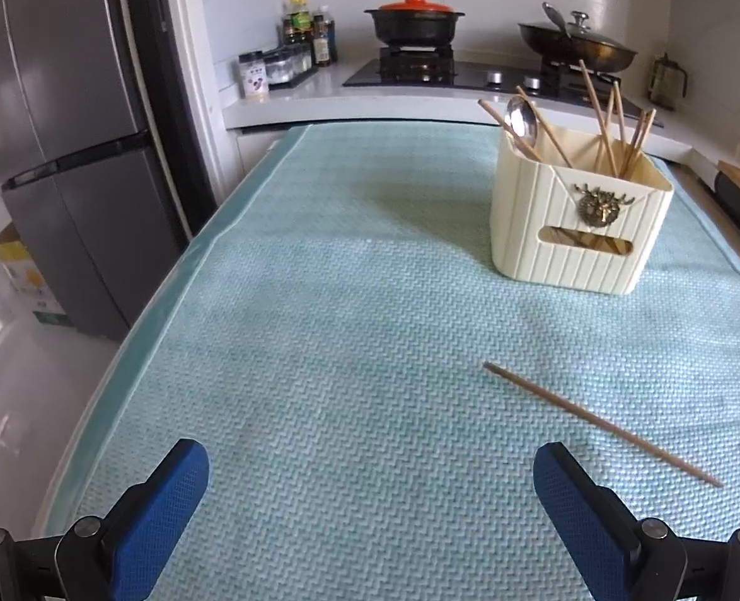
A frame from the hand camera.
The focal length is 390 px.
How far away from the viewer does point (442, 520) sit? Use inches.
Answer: 8.1in.
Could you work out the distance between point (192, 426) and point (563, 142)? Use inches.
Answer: 17.5in.
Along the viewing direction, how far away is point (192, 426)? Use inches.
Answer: 10.3in.
